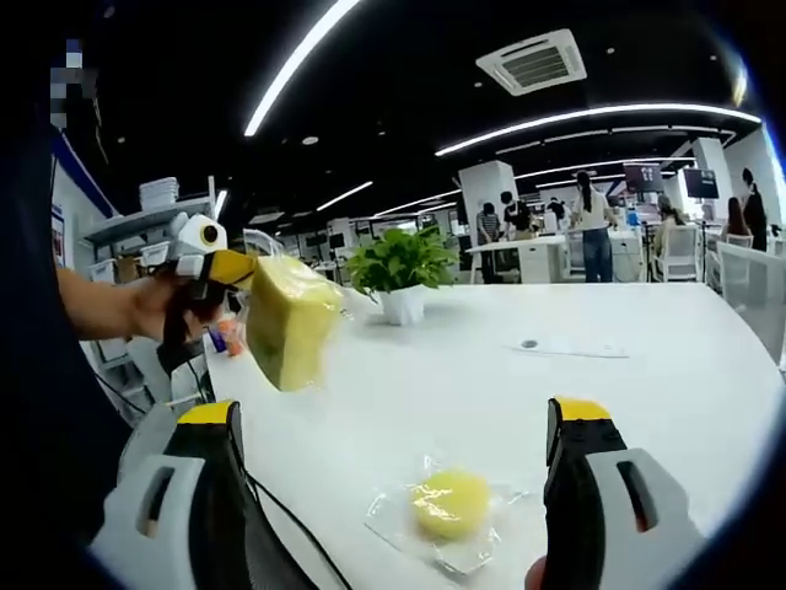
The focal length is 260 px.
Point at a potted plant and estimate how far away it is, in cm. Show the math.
Location: (402, 263)
Endpoints: (378, 295), (437, 234)
Span in pixels = sqrt((437 - 378)^2 + (295 - 234)^2) = 85 px
Physical span: about 28.6 cm
Depth = focal length * physical span / span in pixels = 260 * 28.6 / 85 = 87.5 cm
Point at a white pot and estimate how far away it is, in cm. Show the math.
Location: (402, 306)
Endpoints: (383, 311), (423, 303)
Span in pixels = sqrt((423 - 383)^2 + (311 - 303)^2) = 41 px
Physical span: about 13.8 cm
Depth = focal length * physical span / span in pixels = 260 * 13.8 / 41 = 87.5 cm
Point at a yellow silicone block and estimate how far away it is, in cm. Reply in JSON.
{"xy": [296, 304], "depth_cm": 15.3}
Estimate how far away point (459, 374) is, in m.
0.500
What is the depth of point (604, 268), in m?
2.006
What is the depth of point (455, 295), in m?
1.121
